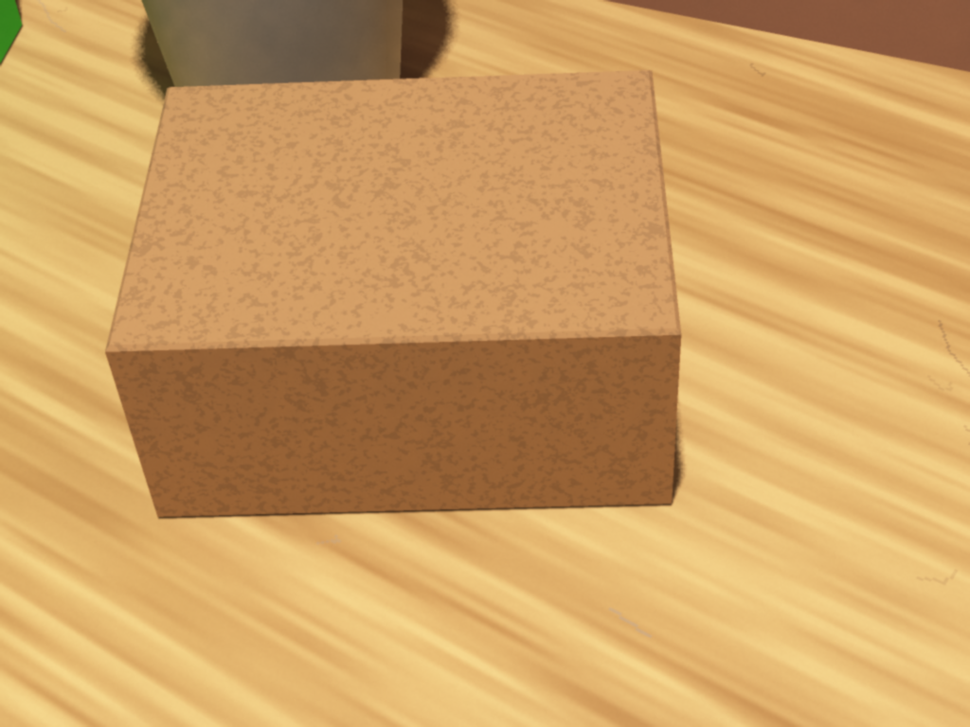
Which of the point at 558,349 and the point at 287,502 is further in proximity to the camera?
the point at 287,502

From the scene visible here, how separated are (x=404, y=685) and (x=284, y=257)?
0.08 m

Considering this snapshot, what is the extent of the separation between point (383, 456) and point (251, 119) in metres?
0.07

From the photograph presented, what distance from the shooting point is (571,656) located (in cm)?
27.6

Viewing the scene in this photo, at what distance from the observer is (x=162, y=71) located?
40.1cm

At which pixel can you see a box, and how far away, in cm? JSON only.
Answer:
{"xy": [403, 297], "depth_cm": 27.3}

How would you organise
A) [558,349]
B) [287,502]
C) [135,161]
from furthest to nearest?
[135,161], [287,502], [558,349]

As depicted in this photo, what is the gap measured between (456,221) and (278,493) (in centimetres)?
6.1

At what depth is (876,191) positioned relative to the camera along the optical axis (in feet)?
1.17

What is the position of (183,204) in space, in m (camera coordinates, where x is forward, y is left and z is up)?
(0.293, 0.055, 0.029)

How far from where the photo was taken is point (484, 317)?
0.27m

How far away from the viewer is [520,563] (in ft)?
0.95

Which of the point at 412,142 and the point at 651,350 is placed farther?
the point at 412,142

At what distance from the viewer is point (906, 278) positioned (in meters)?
0.34

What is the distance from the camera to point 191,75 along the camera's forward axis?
1.173 ft

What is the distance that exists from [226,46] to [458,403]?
4.43 inches

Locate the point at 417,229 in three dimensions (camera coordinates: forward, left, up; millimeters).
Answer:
(285, 12, 24)

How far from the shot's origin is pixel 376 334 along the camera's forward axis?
267 millimetres
